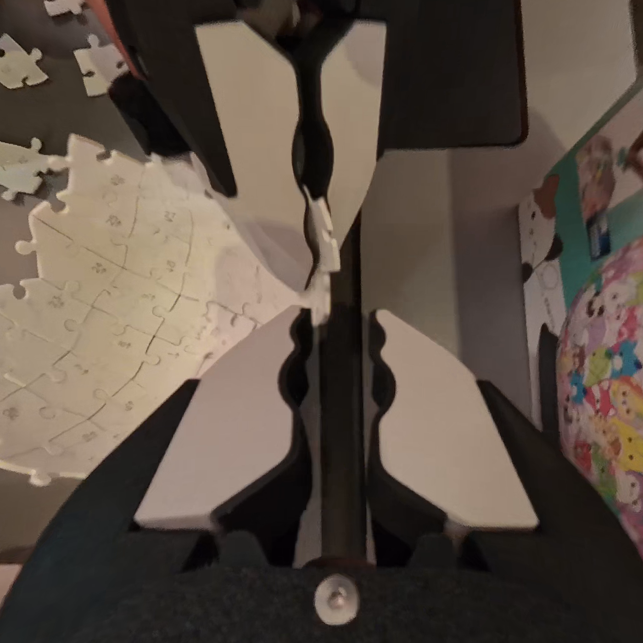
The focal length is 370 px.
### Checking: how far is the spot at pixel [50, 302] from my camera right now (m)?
Its depth is about 0.164 metres.

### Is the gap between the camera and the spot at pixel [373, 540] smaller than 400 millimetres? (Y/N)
Y

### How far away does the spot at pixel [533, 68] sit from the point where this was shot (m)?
The depth is 0.215 metres.

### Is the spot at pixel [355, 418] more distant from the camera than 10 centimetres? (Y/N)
Y

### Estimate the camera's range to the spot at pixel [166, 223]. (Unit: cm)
I'd estimate 18.0 centimetres.

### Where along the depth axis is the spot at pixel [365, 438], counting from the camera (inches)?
7.5 inches.

